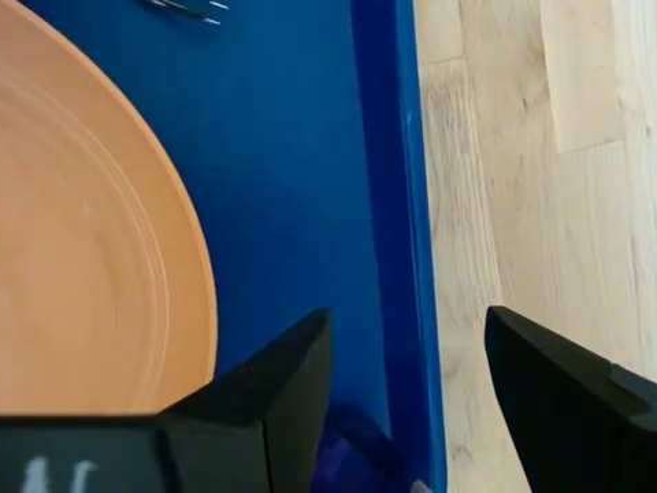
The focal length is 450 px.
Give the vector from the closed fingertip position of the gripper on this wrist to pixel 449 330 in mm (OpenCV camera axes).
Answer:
(45, 25, 122)

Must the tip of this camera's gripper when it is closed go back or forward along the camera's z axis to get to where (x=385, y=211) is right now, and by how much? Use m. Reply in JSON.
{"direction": "forward", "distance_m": 0.101}

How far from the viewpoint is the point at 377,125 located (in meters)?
0.203

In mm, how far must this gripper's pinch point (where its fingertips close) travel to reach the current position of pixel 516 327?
28

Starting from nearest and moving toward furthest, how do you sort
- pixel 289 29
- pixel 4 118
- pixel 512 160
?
1. pixel 4 118
2. pixel 289 29
3. pixel 512 160

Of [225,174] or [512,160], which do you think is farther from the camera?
[512,160]

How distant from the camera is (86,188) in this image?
6.80 inches

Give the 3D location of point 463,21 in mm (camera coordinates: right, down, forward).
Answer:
(65, -109, 210)

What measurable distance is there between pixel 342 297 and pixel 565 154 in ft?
0.476

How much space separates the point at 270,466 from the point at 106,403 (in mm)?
149

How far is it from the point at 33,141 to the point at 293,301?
0.384 ft

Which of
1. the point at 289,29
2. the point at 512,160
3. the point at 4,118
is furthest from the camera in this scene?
the point at 512,160

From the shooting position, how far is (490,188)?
22.5cm

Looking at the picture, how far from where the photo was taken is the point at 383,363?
222 millimetres

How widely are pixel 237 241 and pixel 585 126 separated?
0.195 m

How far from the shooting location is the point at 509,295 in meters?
0.236

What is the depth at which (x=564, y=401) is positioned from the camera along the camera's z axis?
6.8 centimetres

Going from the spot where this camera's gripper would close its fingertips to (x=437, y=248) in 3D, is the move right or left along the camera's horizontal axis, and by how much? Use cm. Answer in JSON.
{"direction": "right", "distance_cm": 3.6}

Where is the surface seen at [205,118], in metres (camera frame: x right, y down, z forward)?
(-0.050, -0.053, 0.189)

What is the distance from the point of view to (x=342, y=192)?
20.6 cm

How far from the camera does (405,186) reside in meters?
0.204

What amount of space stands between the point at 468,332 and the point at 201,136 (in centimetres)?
16.3

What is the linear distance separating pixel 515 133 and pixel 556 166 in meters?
0.032

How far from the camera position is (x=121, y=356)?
0.182 m

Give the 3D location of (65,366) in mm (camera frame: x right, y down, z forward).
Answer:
(-102, 47, 180)

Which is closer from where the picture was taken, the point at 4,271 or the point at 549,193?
the point at 4,271

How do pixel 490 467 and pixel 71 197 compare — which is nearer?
pixel 71 197
